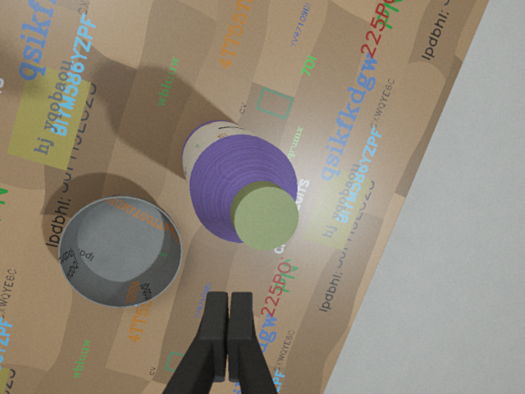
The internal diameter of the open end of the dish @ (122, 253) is 3.4in.
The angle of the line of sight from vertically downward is 19°.
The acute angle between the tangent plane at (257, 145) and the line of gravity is 27°.
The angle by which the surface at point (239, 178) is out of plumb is 27°.
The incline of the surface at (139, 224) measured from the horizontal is 0°.
